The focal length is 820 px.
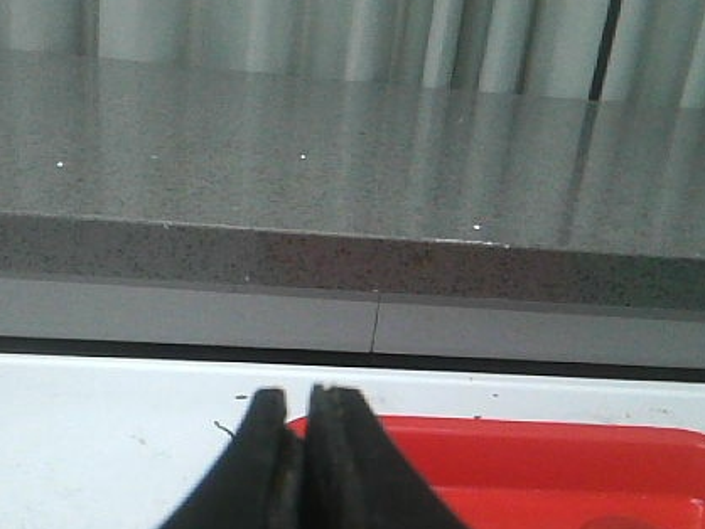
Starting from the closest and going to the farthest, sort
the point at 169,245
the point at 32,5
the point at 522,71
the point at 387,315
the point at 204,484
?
the point at 204,484 < the point at 169,245 < the point at 387,315 < the point at 32,5 < the point at 522,71

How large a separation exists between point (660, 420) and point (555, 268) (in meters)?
0.116

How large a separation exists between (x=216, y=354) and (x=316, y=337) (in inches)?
2.72

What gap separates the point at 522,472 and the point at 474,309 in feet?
0.469

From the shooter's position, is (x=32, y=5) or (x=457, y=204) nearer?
(x=457, y=204)

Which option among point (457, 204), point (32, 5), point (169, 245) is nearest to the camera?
point (169, 245)

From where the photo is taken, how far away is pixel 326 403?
0.114 metres

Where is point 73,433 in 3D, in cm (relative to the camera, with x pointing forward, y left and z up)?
(45.4, 15.5, -9.4)

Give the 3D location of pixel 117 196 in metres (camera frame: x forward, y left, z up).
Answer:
(0.550, 0.158, 0.046)

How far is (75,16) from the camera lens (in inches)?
42.00

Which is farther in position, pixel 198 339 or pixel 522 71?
pixel 522 71

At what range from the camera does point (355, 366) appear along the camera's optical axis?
1.885 ft

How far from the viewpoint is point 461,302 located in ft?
1.844

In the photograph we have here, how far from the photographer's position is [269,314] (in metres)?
0.548

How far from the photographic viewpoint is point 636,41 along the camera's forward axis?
1183mm

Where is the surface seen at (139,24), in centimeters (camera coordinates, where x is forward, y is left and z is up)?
(106.0, 27.6, 31.1)

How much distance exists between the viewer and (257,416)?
11.1cm

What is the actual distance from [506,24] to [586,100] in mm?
160

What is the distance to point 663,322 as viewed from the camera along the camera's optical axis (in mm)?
579

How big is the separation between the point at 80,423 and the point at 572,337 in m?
0.330

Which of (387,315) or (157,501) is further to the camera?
(387,315)

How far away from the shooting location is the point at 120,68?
1.014 m

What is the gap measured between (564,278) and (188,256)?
24.6cm
